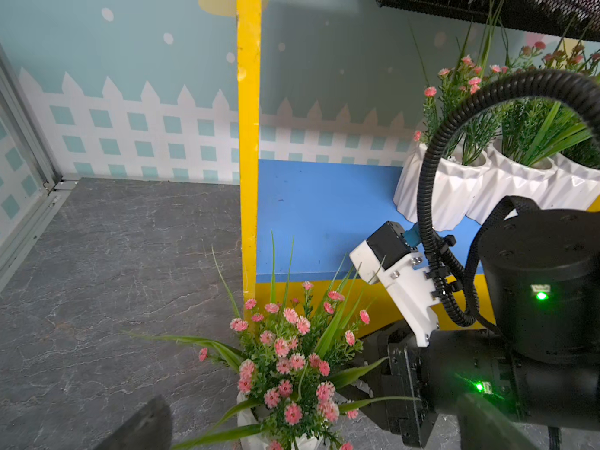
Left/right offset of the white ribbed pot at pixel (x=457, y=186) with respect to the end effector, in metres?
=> 0.158 m to the right or so.
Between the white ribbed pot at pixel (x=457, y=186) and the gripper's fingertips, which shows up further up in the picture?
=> In the picture, the white ribbed pot at pixel (x=457, y=186) appears further up.
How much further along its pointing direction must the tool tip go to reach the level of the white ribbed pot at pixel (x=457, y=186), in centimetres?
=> 25.0 cm more.
